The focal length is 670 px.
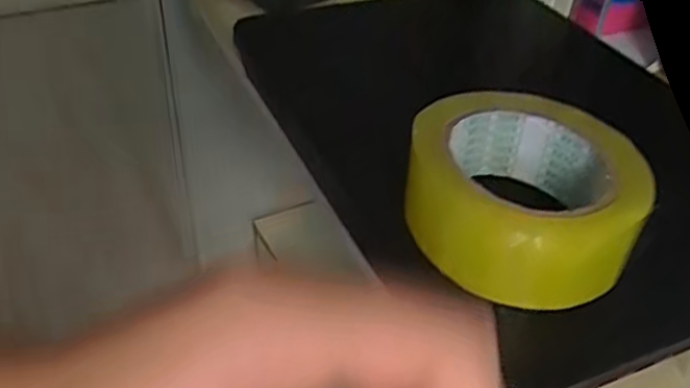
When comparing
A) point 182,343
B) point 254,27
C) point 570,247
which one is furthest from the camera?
point 254,27

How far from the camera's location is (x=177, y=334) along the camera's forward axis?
13.1 cm

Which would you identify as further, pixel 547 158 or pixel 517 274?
pixel 547 158

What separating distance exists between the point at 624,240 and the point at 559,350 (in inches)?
2.20

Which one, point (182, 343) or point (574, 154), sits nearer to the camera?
point (182, 343)

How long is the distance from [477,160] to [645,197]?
0.092 metres

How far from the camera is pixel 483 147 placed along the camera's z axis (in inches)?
13.93

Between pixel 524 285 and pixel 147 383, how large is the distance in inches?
8.14

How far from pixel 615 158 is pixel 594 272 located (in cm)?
5.5

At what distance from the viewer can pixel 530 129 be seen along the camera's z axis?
0.345 m

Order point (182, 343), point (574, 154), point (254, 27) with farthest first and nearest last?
point (254, 27)
point (574, 154)
point (182, 343)

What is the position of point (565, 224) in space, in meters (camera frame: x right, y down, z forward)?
(0.093, 0.013, 0.284)

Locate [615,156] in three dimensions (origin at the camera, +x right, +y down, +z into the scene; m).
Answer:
(0.124, -0.017, 0.309)

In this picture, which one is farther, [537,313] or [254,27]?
[254,27]

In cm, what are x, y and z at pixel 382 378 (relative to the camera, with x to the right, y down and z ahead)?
(0.7, 3.6, 13.2)

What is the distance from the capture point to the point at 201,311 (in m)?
0.132

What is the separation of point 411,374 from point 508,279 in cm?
17.7

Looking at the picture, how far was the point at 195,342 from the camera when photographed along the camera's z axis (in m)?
0.129

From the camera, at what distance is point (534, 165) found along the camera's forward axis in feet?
1.163

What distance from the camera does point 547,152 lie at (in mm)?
345

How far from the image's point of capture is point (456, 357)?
0.438 feet

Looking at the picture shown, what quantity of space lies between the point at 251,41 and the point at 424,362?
38.9 centimetres

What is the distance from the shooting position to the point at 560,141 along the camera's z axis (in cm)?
33.8
